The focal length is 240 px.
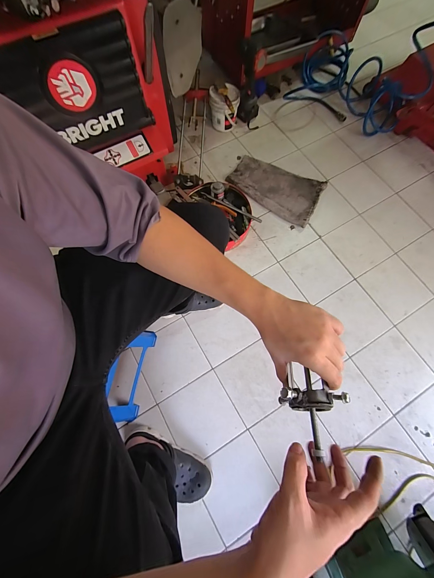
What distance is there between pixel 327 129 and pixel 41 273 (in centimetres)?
130.1

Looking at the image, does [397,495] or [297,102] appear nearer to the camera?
[397,495]

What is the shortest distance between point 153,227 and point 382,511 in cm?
91.6

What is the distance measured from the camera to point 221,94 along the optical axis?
932 millimetres

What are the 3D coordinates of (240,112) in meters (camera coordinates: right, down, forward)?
(0.106, -0.780, 1.039)

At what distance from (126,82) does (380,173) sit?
1013 millimetres

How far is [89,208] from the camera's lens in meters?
0.236

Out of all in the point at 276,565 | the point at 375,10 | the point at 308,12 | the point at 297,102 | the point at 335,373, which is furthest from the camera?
the point at 375,10

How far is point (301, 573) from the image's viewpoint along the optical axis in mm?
195

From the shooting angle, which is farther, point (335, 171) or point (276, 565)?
point (335, 171)

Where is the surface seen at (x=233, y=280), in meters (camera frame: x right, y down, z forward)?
(0.021, -0.011, 0.303)

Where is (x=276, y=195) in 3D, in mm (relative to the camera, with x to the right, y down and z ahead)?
(240, -377, 947)

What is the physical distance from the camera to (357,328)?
31.03 inches

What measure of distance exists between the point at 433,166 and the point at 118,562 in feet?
5.048

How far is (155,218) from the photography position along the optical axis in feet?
0.975

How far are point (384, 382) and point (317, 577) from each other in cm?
53.4

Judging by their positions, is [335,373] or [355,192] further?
[355,192]

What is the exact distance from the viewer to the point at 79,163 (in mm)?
223

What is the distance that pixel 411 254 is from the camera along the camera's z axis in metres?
0.880

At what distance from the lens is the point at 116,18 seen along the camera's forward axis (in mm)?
482

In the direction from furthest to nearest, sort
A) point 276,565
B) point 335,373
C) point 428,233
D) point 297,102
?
1. point 297,102
2. point 428,233
3. point 335,373
4. point 276,565

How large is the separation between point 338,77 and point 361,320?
3.831 feet

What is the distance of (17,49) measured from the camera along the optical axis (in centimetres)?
46.7
